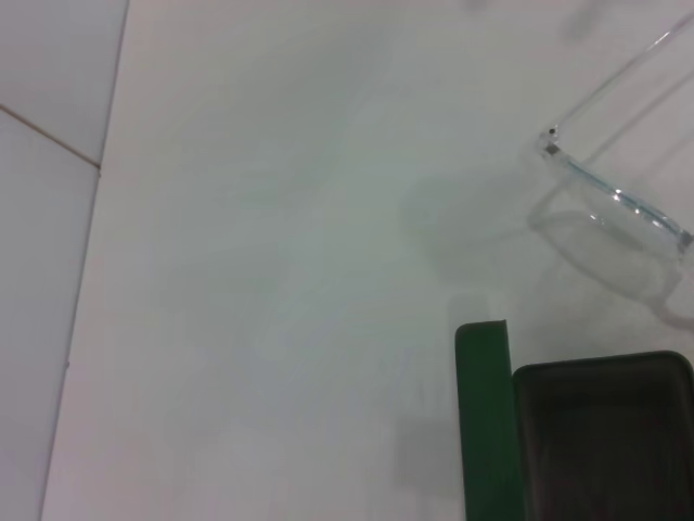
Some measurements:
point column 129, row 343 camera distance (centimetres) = 39.0
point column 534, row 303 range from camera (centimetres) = 28.2
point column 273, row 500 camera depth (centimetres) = 30.8
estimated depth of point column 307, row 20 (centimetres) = 41.6
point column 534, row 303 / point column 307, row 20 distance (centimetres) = 23.9
